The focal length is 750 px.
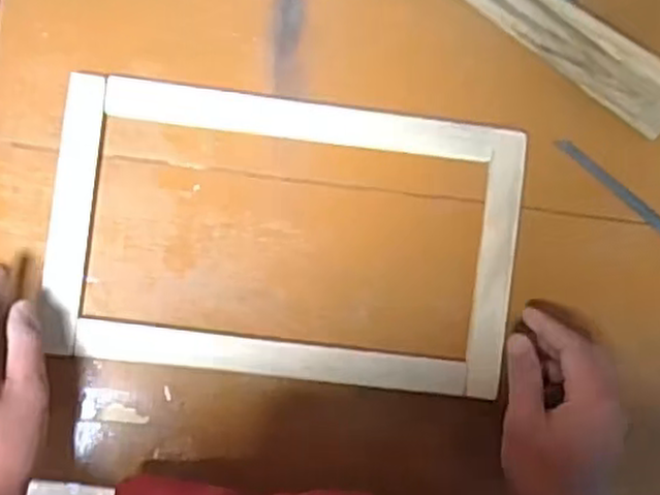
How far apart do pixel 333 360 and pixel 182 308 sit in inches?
4.78

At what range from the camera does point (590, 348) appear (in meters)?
0.540

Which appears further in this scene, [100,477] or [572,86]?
[572,86]

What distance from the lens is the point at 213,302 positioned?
1.865 feet

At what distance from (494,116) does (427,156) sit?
0.211 ft

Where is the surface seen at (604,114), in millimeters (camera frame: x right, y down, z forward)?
(213, -102, 607)

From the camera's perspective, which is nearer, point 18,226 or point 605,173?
point 18,226

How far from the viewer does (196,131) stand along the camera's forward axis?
1.874 ft

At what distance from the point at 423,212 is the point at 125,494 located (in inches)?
11.91

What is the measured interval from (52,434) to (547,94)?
45.9cm

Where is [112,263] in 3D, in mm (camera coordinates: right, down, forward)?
(-164, 12, 560)

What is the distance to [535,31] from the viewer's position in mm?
593

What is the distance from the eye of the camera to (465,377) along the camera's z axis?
1.904 feet

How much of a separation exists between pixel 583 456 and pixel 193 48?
1.334 ft

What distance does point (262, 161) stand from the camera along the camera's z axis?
578 millimetres

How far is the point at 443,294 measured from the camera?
585 millimetres

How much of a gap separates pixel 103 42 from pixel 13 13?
0.217ft

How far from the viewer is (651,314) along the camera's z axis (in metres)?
0.616

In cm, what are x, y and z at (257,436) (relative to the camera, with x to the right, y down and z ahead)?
(-5.6, 14.4, 56.5)

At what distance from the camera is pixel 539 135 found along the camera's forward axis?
615 mm
